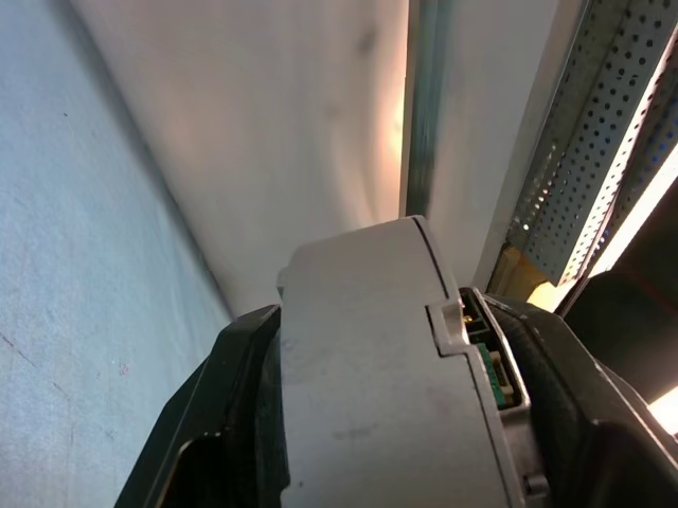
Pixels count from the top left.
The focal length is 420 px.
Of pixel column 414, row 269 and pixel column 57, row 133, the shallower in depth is pixel column 414, row 269.
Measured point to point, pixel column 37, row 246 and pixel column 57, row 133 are 0.134 metres apart.
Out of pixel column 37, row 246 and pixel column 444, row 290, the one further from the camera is pixel column 37, row 246.
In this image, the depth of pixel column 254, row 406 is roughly 0.071 metres.
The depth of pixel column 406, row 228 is 0.087 metres.
